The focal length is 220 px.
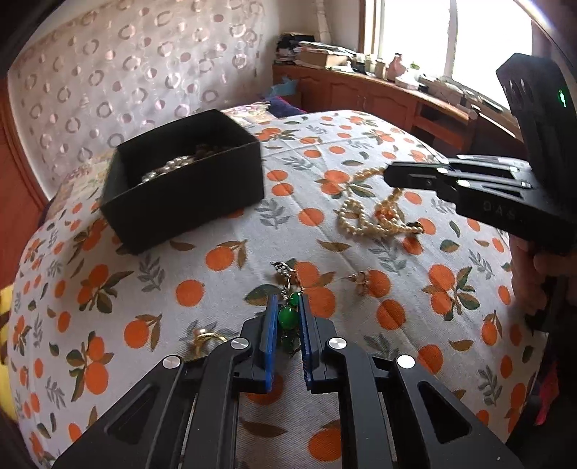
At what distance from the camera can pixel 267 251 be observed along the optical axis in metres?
0.157

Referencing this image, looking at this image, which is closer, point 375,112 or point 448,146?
point 448,146

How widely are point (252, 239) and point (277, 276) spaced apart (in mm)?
37

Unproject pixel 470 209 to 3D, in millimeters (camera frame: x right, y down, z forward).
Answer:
(92, -18, 83)

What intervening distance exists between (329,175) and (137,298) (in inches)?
8.12

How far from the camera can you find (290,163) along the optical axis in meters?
0.232

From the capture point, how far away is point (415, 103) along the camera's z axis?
0.896m

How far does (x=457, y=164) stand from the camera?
0.416 feet

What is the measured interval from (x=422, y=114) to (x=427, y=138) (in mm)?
274

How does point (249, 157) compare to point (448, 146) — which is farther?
point (448, 146)

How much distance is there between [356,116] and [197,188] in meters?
0.344

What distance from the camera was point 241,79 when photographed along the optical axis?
160.2 cm

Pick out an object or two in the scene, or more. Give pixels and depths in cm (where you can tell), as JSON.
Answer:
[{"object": "orange-print cloth", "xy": [224, 289], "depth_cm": 13.8}, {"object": "thin chain", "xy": [287, 319]}, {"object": "pearl", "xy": [205, 339], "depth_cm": 11.5}, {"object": "open black box", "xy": [187, 202], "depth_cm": 14.9}, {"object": "small earring", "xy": [360, 281], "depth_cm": 14.1}]

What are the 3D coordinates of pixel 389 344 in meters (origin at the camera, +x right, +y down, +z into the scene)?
(0.061, 0.059, 0.114)

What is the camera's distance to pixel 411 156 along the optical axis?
0.261 meters

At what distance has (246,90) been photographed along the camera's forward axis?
1698 mm

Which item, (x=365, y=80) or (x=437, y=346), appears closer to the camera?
(x=437, y=346)

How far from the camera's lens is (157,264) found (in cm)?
14.8
